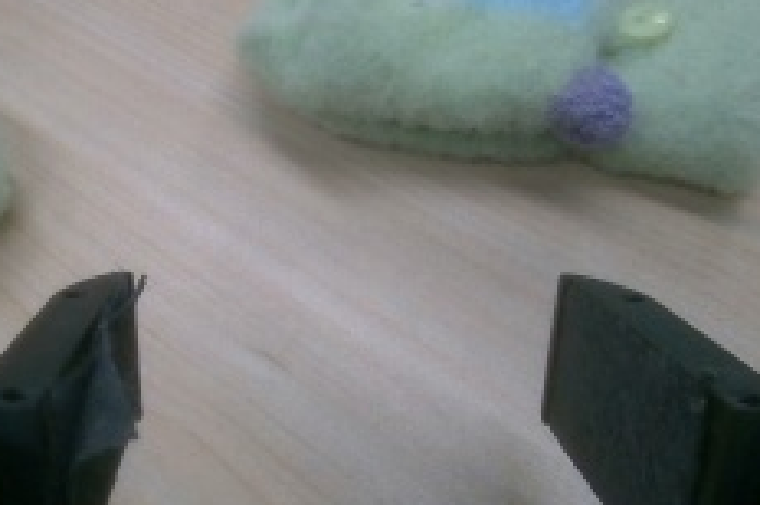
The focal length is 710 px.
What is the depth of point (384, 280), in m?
0.14
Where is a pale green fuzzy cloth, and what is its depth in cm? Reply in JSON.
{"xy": [473, 31], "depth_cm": 14.2}
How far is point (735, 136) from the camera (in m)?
0.13
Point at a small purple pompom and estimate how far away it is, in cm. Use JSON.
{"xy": [588, 113], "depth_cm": 13.1}
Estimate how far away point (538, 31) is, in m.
0.14
